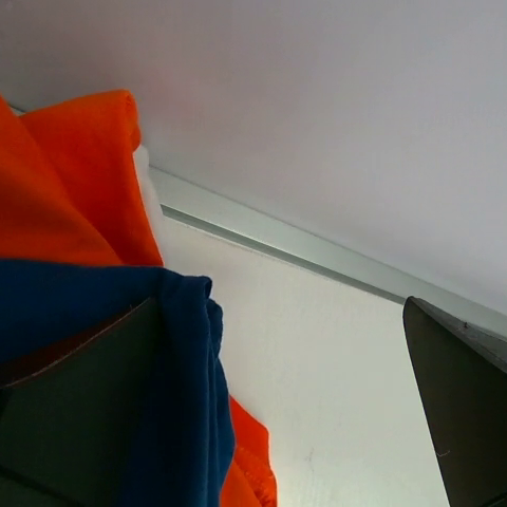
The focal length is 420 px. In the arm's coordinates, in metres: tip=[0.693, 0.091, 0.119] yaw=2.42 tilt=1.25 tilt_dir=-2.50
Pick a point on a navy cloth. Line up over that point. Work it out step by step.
Navy cloth: at (10, 308)
Going straight down, the gripper lands at: (192, 336)
Offset right in the image ≈ -0.083 m
Offset up in the image ≈ -0.005 m, ignoring height (the point only appears above the landing spot because of the viewpoint)
Image right, in the arm's axes = (cos(yaw), sin(yaw)) = (cos(2.42), sin(2.42)) = (-0.751, 0.661)
Image up, in the arm's axes = (-sin(yaw), cos(yaw)) = (-0.661, -0.751)
Move = offset right * image right + offset up * image up = -0.083 * (-0.751, 0.661) + (-0.005) * (-0.661, -0.751) = (0.066, -0.051) m
New position = tip + move = (0.693, 0.091) + (0.066, -0.051) = (0.759, 0.040) m
Distance to move = sqrt(0.066^2 + (-0.051)^2) = 0.083 m
Lined up already (within 0.02 m)? 0.083 >= 0.02, so no
